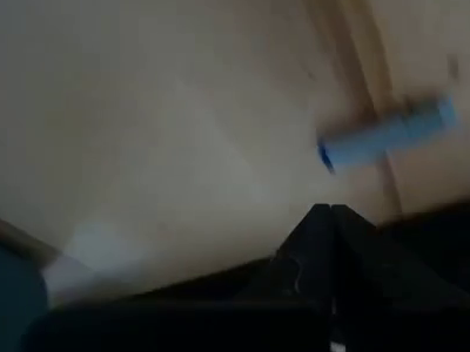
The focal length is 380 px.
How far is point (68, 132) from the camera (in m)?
0.112
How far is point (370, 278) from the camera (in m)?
0.066
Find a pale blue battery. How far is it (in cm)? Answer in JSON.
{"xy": [383, 139], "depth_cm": 12.7}
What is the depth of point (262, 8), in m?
0.091
